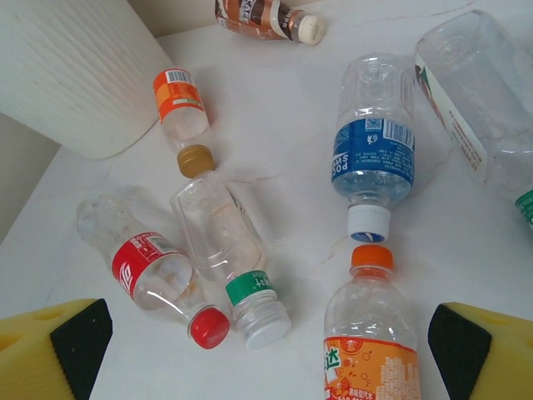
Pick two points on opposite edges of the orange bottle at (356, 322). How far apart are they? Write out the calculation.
Actual span ≈ 5.4 cm
Endpoints: (325, 322), (410, 322)
Span in the image = 410 - 325 = 85 px
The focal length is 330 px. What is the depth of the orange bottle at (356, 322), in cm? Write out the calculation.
Depth = focal length · actual span / span in the image = 330 · 5.4 / 85 = 21.0 cm
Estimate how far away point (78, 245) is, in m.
0.45
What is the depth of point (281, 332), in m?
0.25
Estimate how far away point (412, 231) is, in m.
0.26
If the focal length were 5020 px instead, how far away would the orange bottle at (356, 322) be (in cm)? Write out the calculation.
Depth = focal length · actual span / span in the image = 5020 · 5.4 / 85 = 318.9 cm
